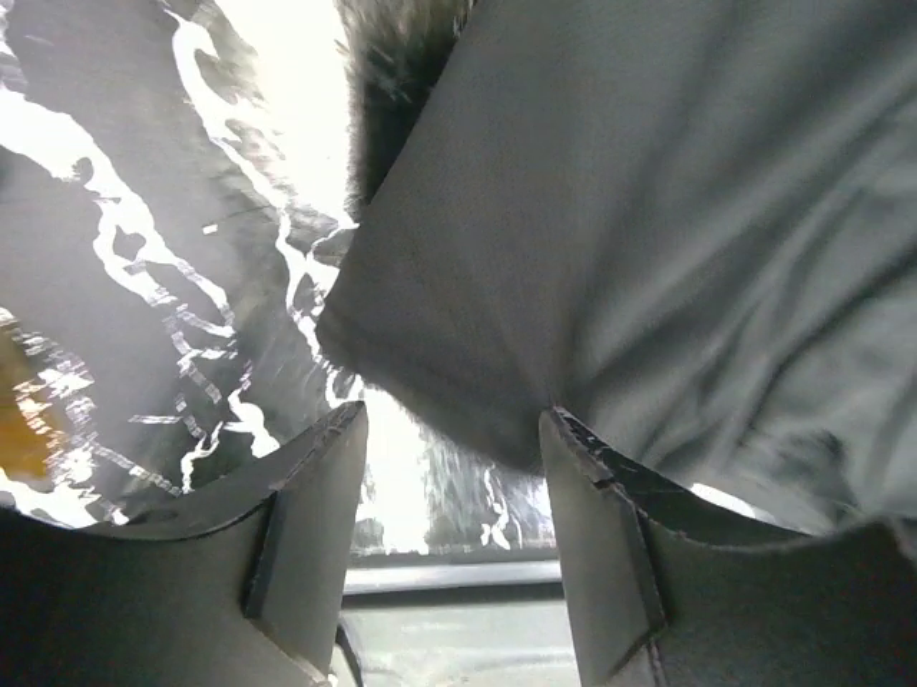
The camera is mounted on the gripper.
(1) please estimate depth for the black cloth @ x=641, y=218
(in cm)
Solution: 14.4
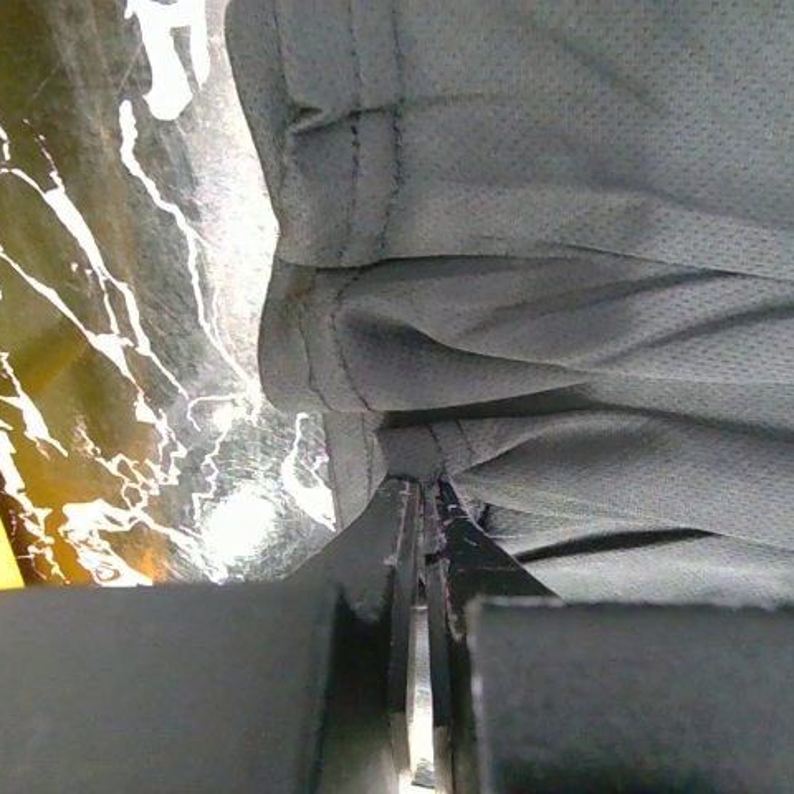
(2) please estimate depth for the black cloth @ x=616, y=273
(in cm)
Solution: 11.8
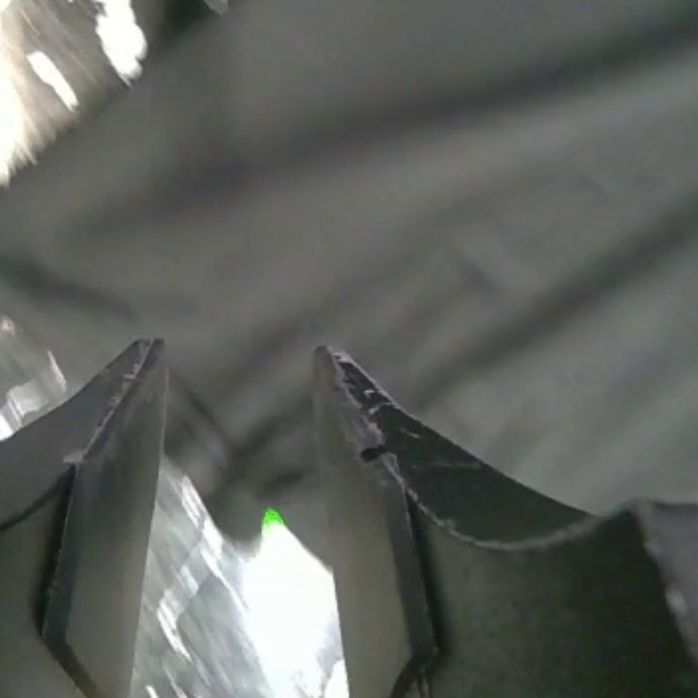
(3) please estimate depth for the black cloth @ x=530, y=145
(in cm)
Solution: 21.2
